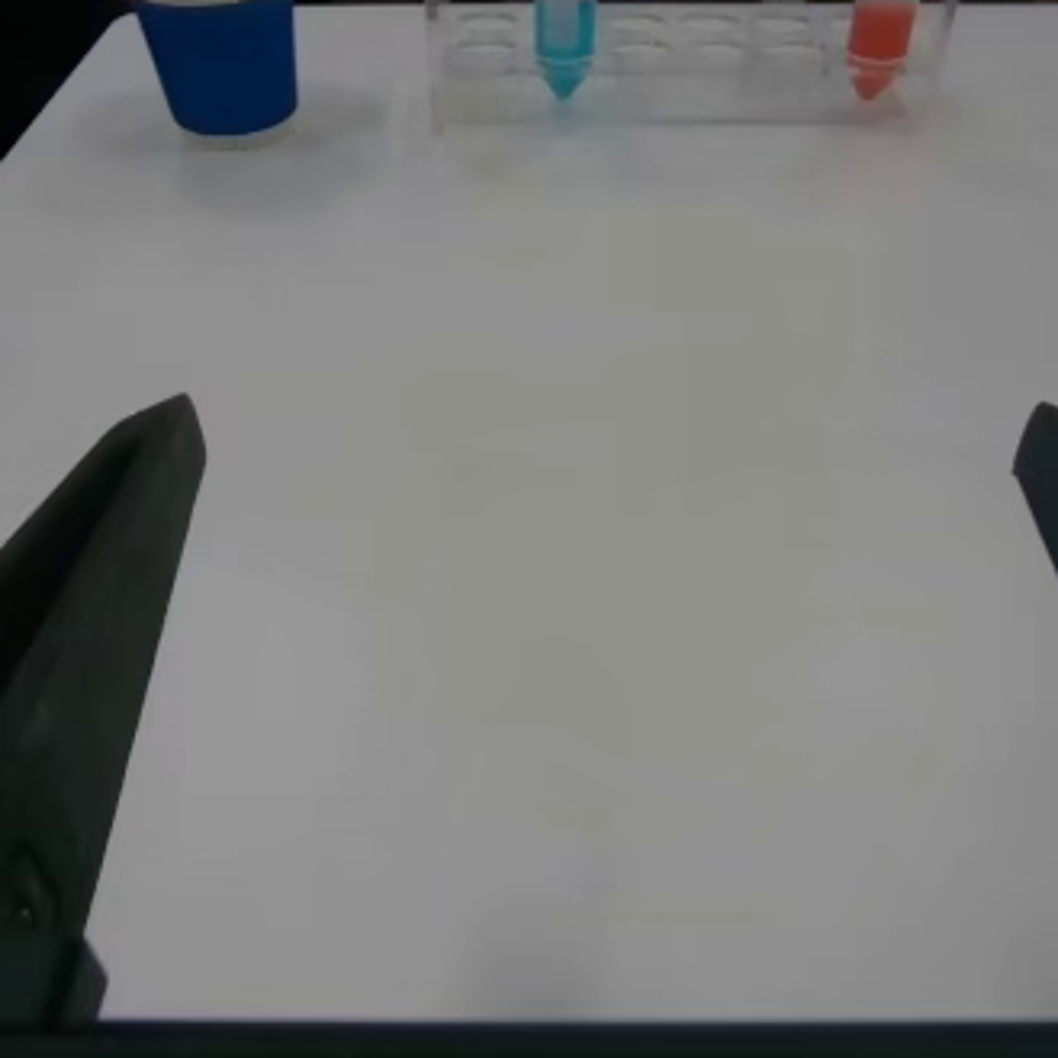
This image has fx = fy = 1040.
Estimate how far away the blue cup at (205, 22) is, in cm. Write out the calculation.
Physical size: about 6.2 cm
Edge pixels: (142, 24), (290, 20)
Size in pixels = sqrt((290 - 142)^2 + (24 - 20)^2) = 148 px
Depth = focal length * physical size / size in pixels = 1040 * 6.2 / 148 = 43.6 cm
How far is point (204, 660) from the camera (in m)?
0.27
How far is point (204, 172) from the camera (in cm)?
46.5
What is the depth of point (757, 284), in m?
0.40
